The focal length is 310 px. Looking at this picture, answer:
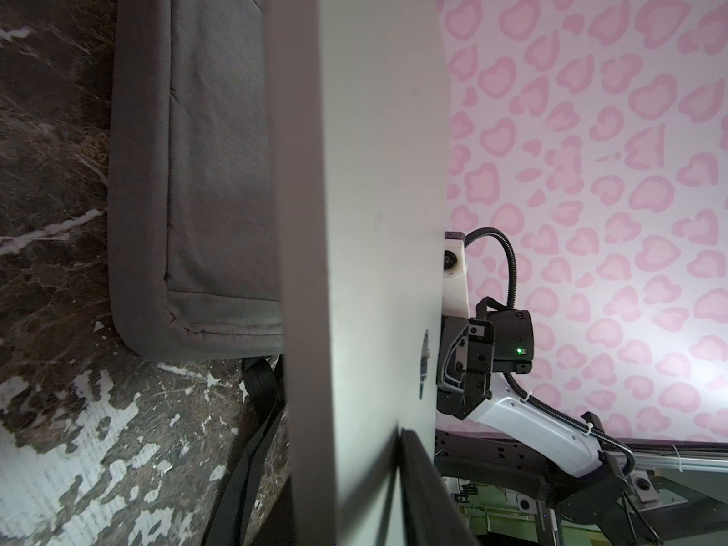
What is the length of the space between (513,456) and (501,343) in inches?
10.11

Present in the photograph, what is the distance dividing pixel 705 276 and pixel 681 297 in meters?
0.05

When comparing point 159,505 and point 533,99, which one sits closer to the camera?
point 159,505

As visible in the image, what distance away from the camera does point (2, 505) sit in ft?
0.58

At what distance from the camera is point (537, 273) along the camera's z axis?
2.321 ft

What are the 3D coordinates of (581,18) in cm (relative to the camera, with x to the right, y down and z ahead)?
(40.9, -44.7, 57.4)

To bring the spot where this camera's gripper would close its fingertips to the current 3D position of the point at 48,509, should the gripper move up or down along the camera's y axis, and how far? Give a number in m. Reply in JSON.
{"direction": "down", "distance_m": 0.091}

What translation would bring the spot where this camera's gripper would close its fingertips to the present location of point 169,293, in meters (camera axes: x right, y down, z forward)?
(-0.146, -0.036, 0.134)

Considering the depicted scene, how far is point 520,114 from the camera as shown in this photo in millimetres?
640

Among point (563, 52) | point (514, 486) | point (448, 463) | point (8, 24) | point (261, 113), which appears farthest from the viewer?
point (563, 52)

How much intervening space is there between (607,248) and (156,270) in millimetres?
797

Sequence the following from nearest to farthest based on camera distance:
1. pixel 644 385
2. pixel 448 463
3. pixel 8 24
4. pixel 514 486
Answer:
pixel 8 24
pixel 514 486
pixel 448 463
pixel 644 385

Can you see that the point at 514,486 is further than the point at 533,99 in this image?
No

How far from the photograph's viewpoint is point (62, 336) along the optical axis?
0.689 ft

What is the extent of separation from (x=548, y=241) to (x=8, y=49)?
0.81 m

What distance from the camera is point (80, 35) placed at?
23.8cm

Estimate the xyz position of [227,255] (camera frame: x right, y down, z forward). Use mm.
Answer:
(-124, -15, 278)

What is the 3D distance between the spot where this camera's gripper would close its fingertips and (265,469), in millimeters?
356

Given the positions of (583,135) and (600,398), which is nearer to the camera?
(583,135)

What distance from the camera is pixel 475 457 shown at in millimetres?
514

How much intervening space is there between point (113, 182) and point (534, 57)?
0.73 meters

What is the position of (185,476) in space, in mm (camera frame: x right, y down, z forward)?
(-165, 176, 282)

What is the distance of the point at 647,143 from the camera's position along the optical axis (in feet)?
1.93

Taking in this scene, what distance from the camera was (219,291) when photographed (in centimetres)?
27.1

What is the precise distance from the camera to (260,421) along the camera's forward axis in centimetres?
37.6

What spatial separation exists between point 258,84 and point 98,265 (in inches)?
9.11

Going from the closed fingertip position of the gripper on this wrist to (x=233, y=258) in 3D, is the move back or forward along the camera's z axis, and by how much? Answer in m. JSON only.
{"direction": "forward", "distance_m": 0.188}
